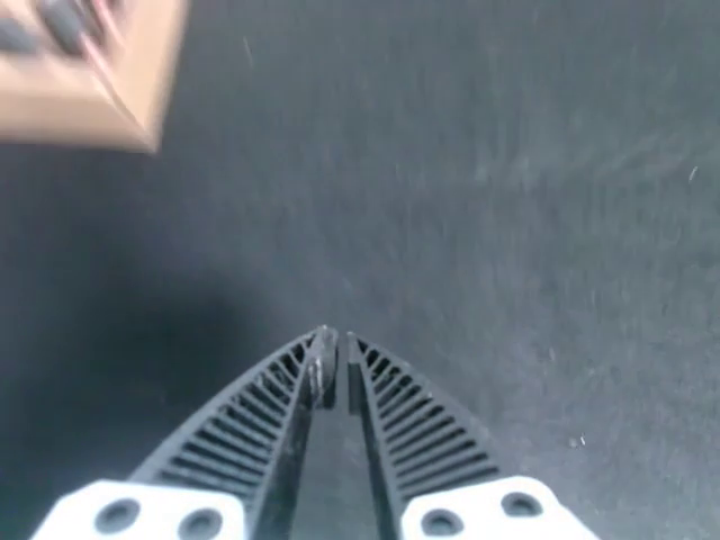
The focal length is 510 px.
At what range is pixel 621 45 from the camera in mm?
258

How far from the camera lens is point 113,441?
199mm

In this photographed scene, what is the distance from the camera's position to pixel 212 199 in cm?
23.5

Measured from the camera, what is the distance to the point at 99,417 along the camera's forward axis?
0.202 m

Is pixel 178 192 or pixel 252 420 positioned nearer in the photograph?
pixel 252 420

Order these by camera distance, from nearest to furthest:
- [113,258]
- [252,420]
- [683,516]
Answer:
[252,420] → [683,516] → [113,258]

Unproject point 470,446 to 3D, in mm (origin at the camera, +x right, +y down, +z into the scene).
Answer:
(18, 32, 92)

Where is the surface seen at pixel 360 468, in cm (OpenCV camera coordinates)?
(-0.5, 7.6, 19.4)

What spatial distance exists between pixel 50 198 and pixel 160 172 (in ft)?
0.170

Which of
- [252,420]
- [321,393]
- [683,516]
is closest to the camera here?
[252,420]

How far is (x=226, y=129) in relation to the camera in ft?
0.815

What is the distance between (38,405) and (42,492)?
0.033 m

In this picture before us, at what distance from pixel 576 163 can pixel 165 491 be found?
0.219 m

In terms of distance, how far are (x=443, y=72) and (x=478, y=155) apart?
2.01 inches

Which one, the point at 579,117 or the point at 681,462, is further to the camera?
the point at 579,117

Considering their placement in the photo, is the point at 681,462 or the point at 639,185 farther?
the point at 639,185

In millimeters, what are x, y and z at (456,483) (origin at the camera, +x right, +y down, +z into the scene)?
(14, 35, 84)

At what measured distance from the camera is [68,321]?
21.6 centimetres

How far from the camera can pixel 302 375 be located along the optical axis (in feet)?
0.370

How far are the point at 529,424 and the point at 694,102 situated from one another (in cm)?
17.6

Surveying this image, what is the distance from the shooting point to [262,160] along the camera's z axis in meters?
0.241

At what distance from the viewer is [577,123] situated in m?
0.243
